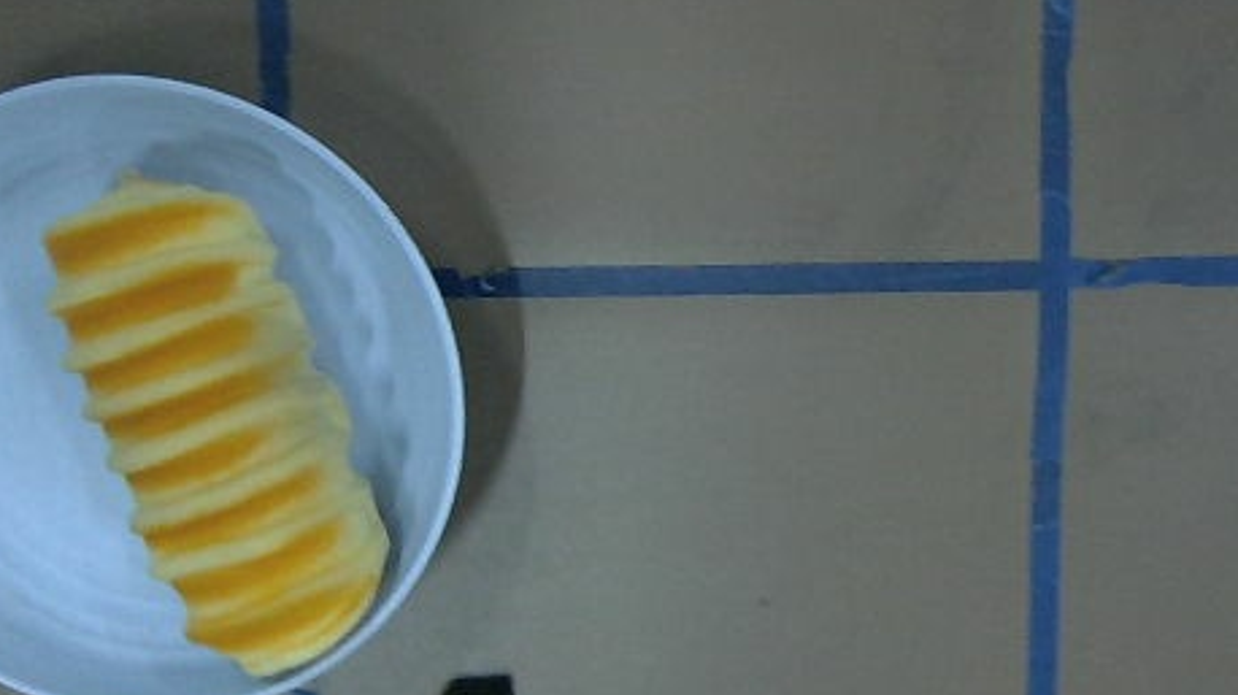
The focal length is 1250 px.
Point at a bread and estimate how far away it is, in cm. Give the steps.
Pixel: (212, 404)
Edges: (123, 180), (315, 654)
Apparent size = sqrt((315 - 123)^2 + (654 - 180)^2) = 511 px
Actual size ≈ 15.1 cm
Distance from the camera = focal length * actual size / apparent size = 1250 * 15.1 / 511 = 36.9 cm
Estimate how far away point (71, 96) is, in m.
0.37
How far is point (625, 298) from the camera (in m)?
0.40
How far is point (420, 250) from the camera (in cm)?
40.2
